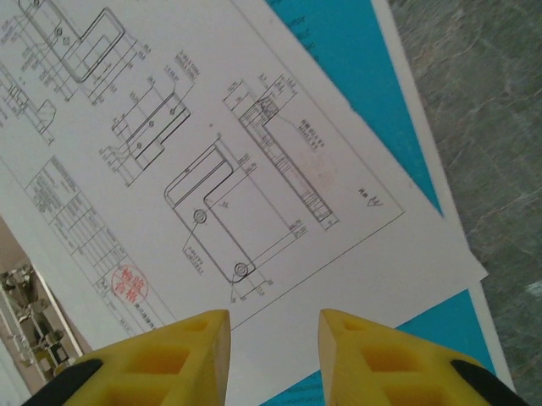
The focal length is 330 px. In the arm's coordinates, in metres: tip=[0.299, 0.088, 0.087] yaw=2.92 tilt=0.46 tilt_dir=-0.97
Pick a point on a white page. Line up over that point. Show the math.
White page: at (190, 172)
Going straight down, the gripper lands at: (326, 252)
Gap right in the picture ≈ -0.073 m
Gap up in the picture ≈ 0.037 m
Picture right, in the arm's axes = (cos(yaw), sin(yaw)) = (cos(2.92), sin(2.92)) = (-0.976, 0.220)
Picture up, in the arm's axes = (-sin(yaw), cos(yaw)) = (-0.220, -0.976)
Move = gap right × picture right + gap up × picture up = -0.073 × (-0.976, 0.220) + 0.037 × (-0.220, -0.976) = (0.063, -0.052) m
New position = tip + move = (0.299, 0.088) + (0.063, -0.052) = (0.362, 0.036) m
Distance to move = √(0.063² + (-0.052)²) = 0.082 m
Lined up already (within 0.02 m)? 0.082 ≥ 0.02, so no
